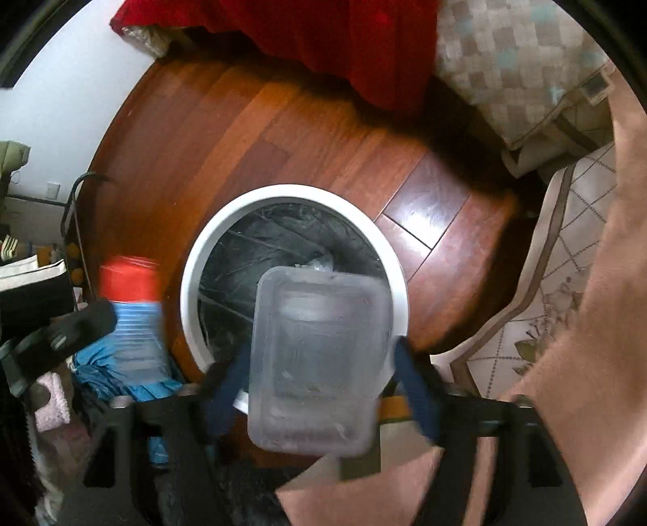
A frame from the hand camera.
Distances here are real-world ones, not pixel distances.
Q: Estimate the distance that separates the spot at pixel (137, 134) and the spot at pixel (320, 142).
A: about 879mm
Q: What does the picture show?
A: A gripper holds a clear plastic container over a round, lined trash bin on a wooden floor, with fabrics and assorted items around it.
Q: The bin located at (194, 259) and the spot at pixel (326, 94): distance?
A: about 509mm
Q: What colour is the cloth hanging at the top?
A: The cloth is red.
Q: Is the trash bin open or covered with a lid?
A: The trash bin is open, with no lid on it.
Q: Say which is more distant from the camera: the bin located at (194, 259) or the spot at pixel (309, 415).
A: the bin located at (194, 259)
